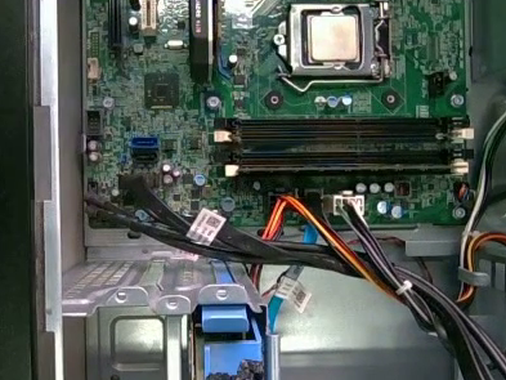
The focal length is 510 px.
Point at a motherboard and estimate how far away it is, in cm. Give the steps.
Location: (276, 50)
Edge pixels: (85, 53), (465, 53)
Apparent size = 465 - 85 = 380 px
True size: about 24.4 cm
Depth = focal length * true size / apparent size = 510 * 24.4 / 380 = 32.7 cm
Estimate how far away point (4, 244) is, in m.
0.165
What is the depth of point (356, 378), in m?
0.343
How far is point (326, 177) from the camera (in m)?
0.320
